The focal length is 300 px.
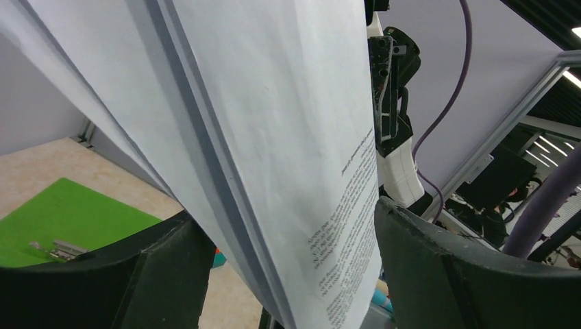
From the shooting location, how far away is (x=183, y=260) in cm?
10.1

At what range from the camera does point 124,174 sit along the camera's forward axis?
0.86 meters

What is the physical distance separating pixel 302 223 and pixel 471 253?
8.4 cm

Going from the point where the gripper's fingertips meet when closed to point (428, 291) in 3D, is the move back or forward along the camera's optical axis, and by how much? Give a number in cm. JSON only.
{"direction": "back", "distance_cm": 6.3}

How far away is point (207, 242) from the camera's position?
0.13 metres

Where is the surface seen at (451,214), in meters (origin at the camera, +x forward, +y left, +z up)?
(1.024, -0.542, -0.172)

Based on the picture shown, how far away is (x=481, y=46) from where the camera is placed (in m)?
0.80

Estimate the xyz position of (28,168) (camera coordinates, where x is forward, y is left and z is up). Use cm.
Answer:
(68.0, 62.1, -1.0)

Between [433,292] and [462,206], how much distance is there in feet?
3.64

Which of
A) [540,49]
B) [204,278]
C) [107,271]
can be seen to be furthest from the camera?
[540,49]

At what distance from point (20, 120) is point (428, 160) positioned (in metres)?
1.07

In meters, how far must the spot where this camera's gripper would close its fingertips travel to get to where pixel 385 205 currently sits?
0.04

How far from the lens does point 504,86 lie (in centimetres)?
82.9

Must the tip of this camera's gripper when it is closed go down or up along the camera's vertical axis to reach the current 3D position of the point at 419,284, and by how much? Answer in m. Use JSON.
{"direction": "down", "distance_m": 0.018}

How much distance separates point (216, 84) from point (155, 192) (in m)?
0.87

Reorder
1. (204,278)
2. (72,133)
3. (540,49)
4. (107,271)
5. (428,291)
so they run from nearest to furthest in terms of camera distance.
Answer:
(107,271), (428,291), (204,278), (540,49), (72,133)

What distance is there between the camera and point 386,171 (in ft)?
1.69

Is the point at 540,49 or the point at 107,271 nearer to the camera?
the point at 107,271

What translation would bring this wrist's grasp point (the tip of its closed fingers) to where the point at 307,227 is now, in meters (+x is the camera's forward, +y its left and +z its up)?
(0.003, -0.006, -0.013)

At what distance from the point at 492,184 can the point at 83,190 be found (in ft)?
3.99

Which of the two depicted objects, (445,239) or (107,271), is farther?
(445,239)

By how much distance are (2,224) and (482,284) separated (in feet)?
2.52

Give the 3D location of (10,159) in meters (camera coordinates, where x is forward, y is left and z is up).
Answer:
(0.674, 0.655, 0.012)

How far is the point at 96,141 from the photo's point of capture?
3.074ft

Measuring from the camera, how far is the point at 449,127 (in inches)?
34.35

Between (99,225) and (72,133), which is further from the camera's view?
(72,133)

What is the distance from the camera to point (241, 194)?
0.12 m
